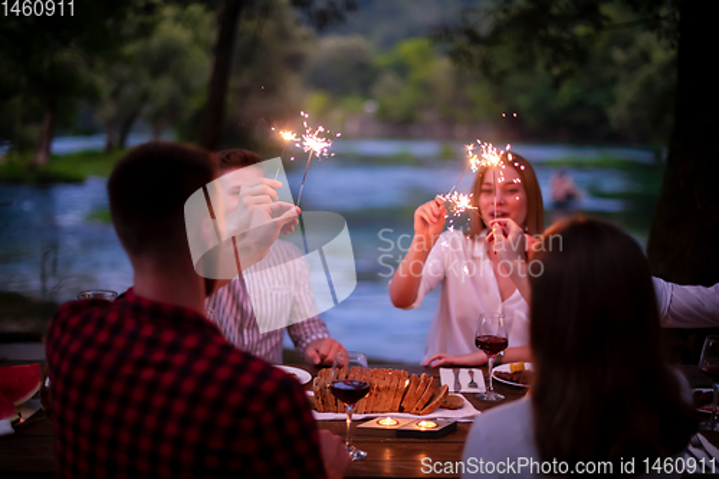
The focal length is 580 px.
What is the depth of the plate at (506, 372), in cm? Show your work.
Endpoints: (492, 370), (532, 369)
Actual span: about 15.6 cm
Span in pixels = sqrt((532 - 492)^2 + (370 - 369)^2) = 40 px
Distance from the camera = focal length * actual span / span in pixels = 580 * 15.6 / 40 = 226.2 cm
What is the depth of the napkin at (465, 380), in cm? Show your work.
Endpoints: (440, 380), (484, 380)
Actual span: about 16.8 cm
Span in pixels = 484 - 440 = 44 px
Distance from the camera = focal length * actual span / span in pixels = 580 * 16.8 / 44 = 221.5 cm
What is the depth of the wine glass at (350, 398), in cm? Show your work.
Endpoints: (359, 353), (354, 460)
Actual span: about 29.6 cm
Span in pixels = sqrt((359 - 354)^2 + (460 - 353)^2) = 107 px
Distance from the camera = focal length * actual span / span in pixels = 580 * 29.6 / 107 = 160.4 cm
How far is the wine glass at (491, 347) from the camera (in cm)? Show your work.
Endpoints: (493, 314), (487, 401)
Actual span: about 30.6 cm
Span in pixels = sqrt((493 - 487)^2 + (401 - 314)^2) = 87 px
Distance from the camera = focal length * actual span / span in pixels = 580 * 30.6 / 87 = 204.0 cm
